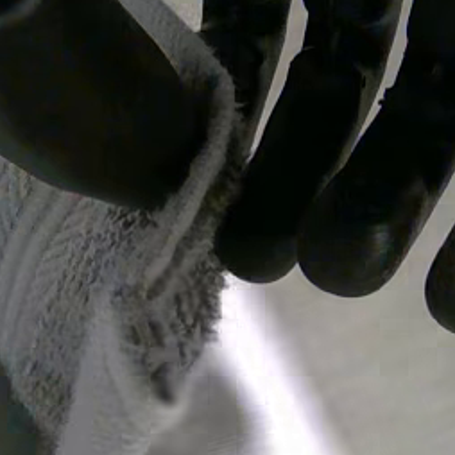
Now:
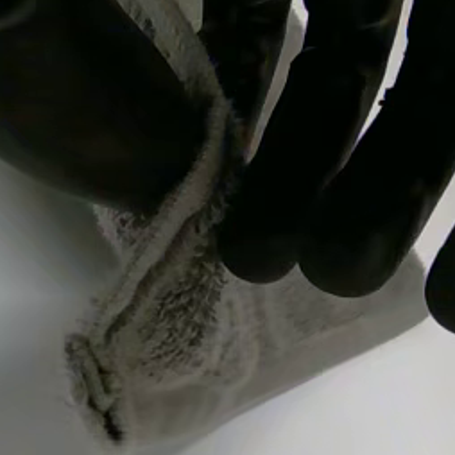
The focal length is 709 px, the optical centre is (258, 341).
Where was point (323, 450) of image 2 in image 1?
out of view
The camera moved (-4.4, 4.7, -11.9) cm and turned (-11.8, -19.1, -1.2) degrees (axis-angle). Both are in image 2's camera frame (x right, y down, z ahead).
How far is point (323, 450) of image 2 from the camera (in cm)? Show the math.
In image 1: out of view, so can't triangulate
Estimated depth ≈ 34.8 cm
